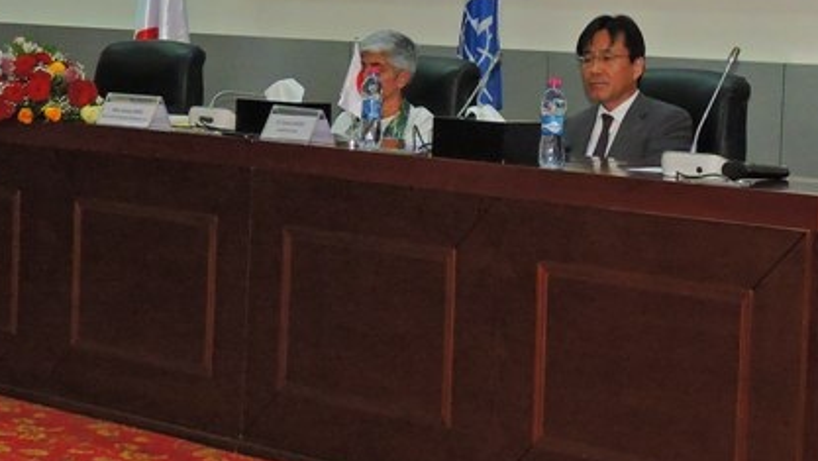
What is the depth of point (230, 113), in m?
7.119
